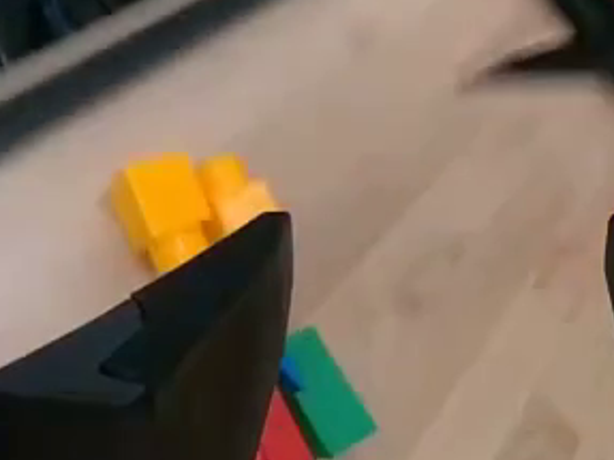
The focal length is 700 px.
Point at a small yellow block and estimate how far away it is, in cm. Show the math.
Location: (163, 210)
Edge pixels: (140, 160), (179, 238)
Apparent span = √((179 − 140)² + (238 − 160)²) = 87 px
Real span ≈ 4.2 cm
Distance from the camera = focal length × real span ÷ apparent span = 700 × 4.2 ÷ 87 = 33.8 cm
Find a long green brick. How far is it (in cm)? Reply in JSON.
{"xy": [334, 418], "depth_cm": 34.2}
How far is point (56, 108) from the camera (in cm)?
33.5
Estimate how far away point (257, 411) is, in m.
0.089
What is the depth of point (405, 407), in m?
0.389
